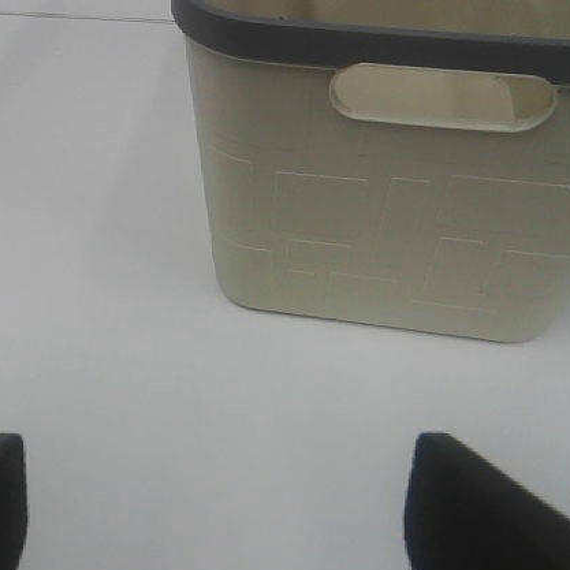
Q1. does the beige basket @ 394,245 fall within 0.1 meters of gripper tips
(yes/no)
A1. no

